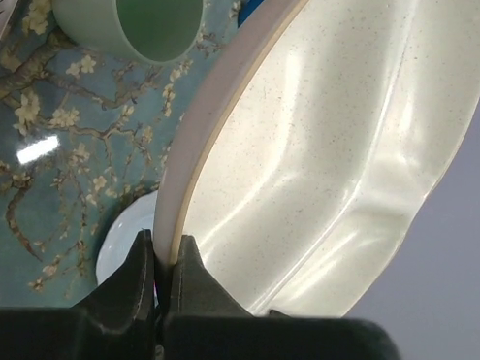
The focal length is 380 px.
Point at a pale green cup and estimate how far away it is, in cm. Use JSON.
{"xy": [133, 8], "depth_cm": 29.8}
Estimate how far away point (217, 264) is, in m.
0.174
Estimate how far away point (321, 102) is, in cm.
18.0
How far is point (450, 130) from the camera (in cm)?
22.0
